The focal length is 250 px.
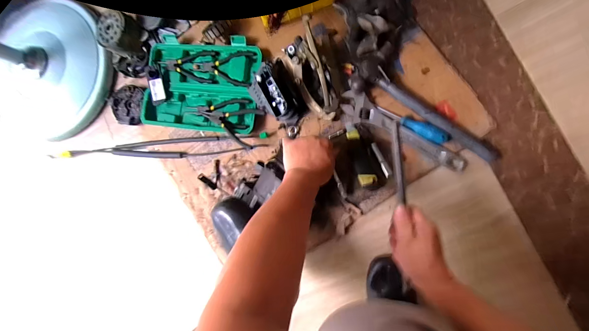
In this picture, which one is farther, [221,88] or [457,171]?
[221,88]

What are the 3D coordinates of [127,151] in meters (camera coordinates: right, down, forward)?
(-0.452, -0.039, 0.673)

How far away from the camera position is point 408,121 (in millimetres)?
532

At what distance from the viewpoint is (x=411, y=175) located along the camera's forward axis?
54.3 cm

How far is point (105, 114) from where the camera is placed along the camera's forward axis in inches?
28.35

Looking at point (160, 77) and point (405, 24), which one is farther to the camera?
point (160, 77)

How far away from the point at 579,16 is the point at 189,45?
2.860 ft

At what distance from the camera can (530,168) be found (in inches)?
20.39

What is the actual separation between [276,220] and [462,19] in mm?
602

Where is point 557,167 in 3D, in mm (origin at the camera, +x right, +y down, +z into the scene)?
(537, 4, 508)

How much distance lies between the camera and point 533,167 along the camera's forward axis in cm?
51.7

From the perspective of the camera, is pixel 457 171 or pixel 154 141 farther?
pixel 154 141

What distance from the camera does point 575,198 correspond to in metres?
0.50

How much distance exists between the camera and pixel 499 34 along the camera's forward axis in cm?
53.4

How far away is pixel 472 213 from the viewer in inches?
21.09

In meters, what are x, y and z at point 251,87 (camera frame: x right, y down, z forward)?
(-0.097, -0.178, 0.563)

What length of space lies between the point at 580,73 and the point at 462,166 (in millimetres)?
322

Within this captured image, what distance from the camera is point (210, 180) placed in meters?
0.60

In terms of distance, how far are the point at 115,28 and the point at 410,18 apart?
0.73m

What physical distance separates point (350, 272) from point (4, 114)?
1171mm

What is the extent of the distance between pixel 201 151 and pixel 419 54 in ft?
1.85
